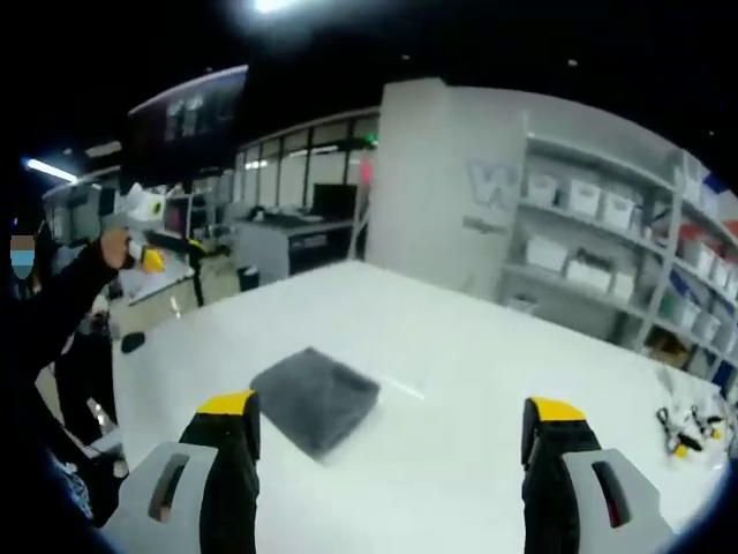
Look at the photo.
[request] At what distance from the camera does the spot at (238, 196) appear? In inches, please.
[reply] The spot at (238, 196) sits about 207.8in away.
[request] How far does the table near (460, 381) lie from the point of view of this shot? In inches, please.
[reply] The depth is 20.2in.
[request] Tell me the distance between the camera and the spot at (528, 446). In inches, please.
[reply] 2.8in or so.
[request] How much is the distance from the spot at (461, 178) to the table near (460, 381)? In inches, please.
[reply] I'd say 95.0in.
